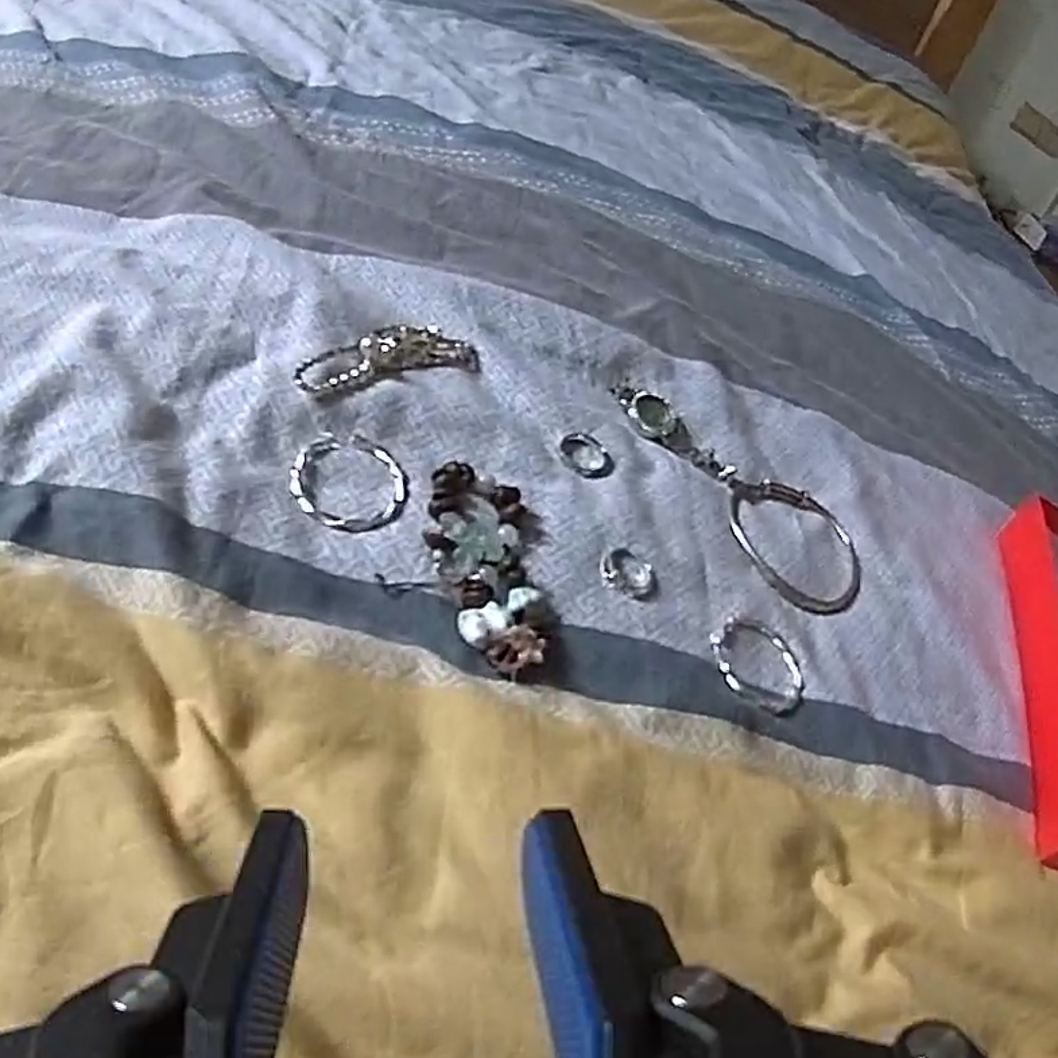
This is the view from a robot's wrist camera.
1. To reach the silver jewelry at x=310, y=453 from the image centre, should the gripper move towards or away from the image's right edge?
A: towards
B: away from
B
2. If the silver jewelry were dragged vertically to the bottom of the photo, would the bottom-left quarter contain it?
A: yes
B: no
A
